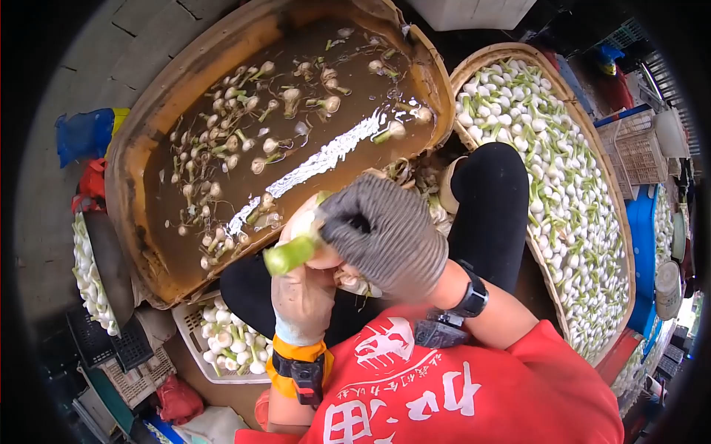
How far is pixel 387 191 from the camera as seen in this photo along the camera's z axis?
17.7 centimetres

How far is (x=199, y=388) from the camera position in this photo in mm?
931

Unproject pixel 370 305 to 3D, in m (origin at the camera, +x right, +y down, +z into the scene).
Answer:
(0.017, 0.144, 0.452)

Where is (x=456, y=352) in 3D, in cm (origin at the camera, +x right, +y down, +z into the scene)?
(10.6, 13.2, 21.8)

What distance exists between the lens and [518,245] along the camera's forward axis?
1.102 ft

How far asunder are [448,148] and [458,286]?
789mm

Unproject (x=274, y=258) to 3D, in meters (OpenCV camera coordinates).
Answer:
(-0.063, 0.017, 0.156)

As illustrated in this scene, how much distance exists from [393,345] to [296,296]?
14.8cm

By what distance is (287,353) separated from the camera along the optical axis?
0.244 meters

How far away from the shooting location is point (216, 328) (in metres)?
0.628

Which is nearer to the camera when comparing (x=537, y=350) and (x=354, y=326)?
(x=537, y=350)

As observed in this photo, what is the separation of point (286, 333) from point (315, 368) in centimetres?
5.2

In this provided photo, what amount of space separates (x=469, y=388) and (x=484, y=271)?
0.222 meters

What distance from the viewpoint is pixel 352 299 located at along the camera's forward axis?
46.2cm

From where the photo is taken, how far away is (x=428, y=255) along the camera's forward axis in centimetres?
17.8

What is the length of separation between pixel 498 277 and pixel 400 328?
0.201m

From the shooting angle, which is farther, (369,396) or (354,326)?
(354,326)

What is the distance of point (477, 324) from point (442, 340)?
0.055 meters

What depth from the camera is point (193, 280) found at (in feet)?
2.053

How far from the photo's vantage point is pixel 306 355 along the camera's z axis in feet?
0.815
